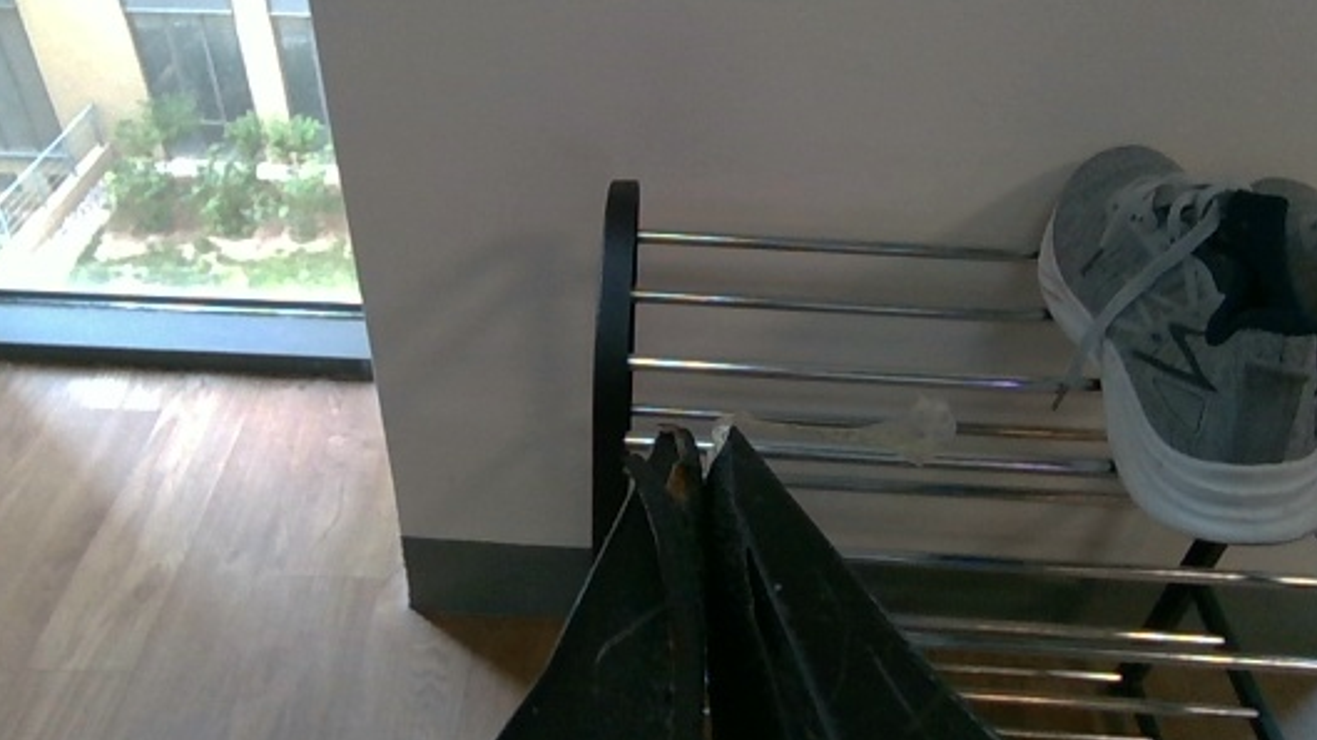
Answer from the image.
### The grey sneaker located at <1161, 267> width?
4 inches

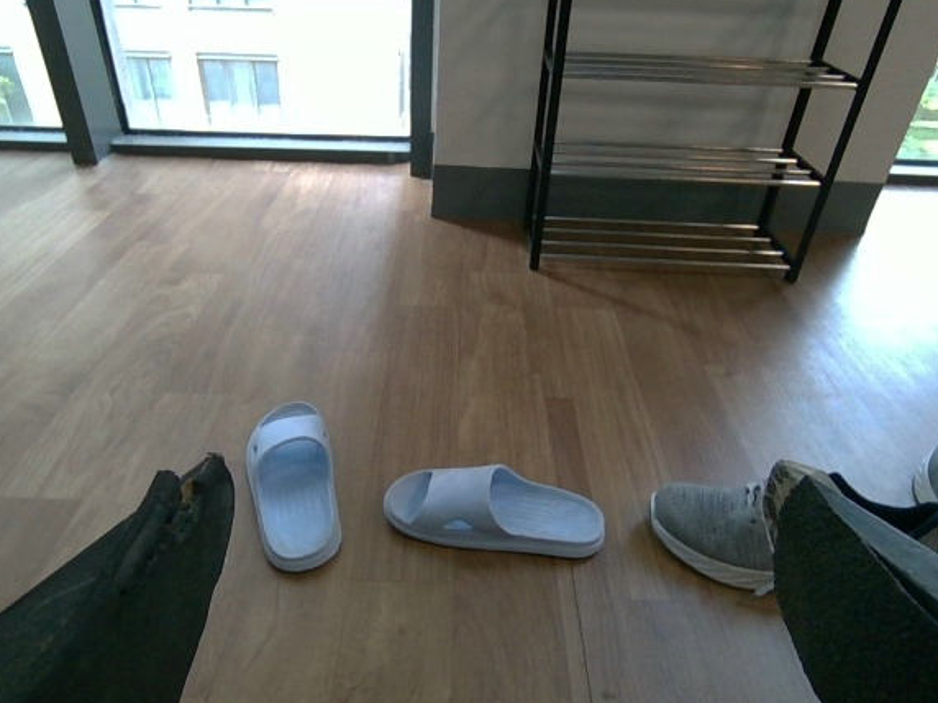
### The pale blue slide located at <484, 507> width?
3 inches

